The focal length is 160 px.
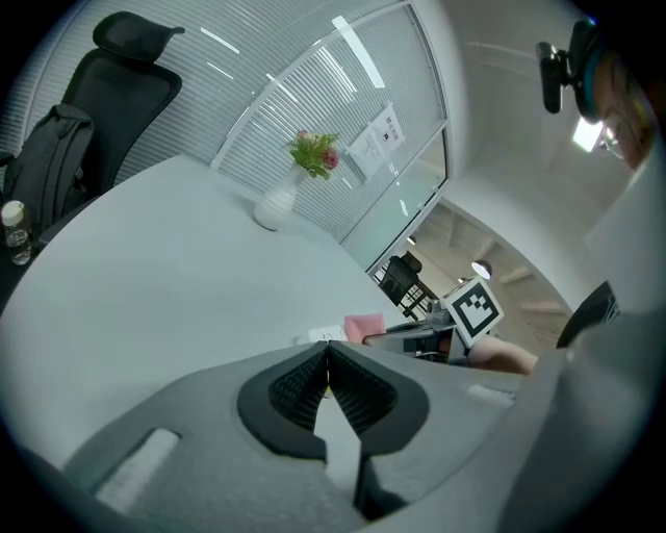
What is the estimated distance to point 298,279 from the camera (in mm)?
341

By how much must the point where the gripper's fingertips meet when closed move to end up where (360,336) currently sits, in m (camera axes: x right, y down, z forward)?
(0.037, 0.061, 0.120)

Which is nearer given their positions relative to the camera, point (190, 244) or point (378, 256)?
point (190, 244)

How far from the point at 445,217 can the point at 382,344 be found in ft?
15.31

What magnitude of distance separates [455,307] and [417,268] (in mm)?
2033

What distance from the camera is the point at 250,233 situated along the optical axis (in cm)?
35.3

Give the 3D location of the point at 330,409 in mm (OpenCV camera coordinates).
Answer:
(-2, 179, 151)

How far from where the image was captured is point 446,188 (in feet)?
6.55

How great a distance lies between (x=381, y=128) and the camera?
0.86m

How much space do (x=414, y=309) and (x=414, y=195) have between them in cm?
166.9

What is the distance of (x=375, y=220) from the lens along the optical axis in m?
1.68

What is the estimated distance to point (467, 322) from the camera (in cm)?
14.8

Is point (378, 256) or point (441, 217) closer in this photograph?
point (378, 256)

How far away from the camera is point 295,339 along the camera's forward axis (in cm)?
19.9

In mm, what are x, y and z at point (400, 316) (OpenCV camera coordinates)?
(312, 243, 663)

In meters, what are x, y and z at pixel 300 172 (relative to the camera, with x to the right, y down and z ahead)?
(-0.089, -0.259, 0.400)

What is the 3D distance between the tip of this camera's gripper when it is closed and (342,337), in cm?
12.9

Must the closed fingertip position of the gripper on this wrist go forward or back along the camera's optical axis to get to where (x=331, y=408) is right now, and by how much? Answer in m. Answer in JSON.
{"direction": "forward", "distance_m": 0.043}

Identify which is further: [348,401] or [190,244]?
[190,244]

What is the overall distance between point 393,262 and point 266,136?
1899mm

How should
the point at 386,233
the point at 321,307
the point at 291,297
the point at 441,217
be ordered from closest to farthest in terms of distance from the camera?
1. the point at 291,297
2. the point at 321,307
3. the point at 386,233
4. the point at 441,217

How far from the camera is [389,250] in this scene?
220.6cm

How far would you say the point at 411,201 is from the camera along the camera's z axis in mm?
1863

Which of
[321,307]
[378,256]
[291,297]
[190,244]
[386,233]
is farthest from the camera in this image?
[378,256]

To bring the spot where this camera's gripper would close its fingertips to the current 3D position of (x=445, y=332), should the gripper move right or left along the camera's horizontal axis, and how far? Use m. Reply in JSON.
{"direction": "right", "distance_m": 0.139}

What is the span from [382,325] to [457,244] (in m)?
4.84

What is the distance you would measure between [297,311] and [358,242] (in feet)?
5.27
